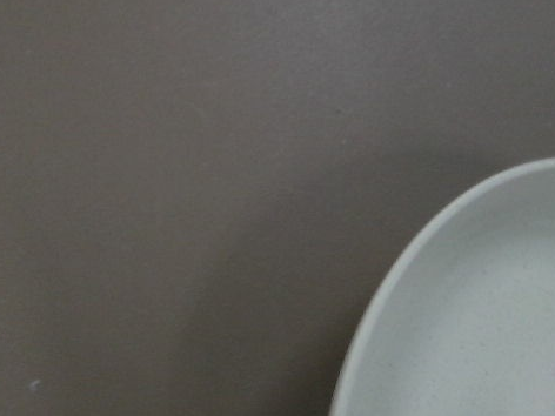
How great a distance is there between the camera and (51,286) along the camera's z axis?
0.16 metres

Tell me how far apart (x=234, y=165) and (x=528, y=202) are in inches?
3.95

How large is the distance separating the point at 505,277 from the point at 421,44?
9.2cm

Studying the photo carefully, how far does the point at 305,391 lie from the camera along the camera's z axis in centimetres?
17.1

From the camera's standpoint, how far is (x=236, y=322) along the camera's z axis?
0.557 ft

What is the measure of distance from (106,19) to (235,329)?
0.11m

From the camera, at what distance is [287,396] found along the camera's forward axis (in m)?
0.17

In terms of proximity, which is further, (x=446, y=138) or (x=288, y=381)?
(x=446, y=138)

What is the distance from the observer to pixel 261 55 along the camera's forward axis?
0.622 feet

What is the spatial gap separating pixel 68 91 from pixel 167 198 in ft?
0.15

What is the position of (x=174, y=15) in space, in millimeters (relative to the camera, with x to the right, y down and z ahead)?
(-34, -64, 184)

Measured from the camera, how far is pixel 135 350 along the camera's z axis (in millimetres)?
160

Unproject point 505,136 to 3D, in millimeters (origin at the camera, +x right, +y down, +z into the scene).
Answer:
(88, -28, 211)

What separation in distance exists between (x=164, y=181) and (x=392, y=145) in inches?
3.22

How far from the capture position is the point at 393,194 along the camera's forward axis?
19.3 cm

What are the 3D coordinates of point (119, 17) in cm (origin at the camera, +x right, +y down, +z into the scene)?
(-5.1, -6.2, 17.9)

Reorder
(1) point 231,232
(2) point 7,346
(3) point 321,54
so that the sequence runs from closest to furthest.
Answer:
(2) point 7,346, (1) point 231,232, (3) point 321,54

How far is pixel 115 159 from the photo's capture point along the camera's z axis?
0.557 ft

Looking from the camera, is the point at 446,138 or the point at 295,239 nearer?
the point at 295,239

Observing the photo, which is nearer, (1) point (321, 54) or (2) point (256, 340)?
(2) point (256, 340)

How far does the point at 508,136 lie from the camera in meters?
0.21

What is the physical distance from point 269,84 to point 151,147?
1.83 inches

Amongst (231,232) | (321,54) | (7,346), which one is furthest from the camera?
(321,54)
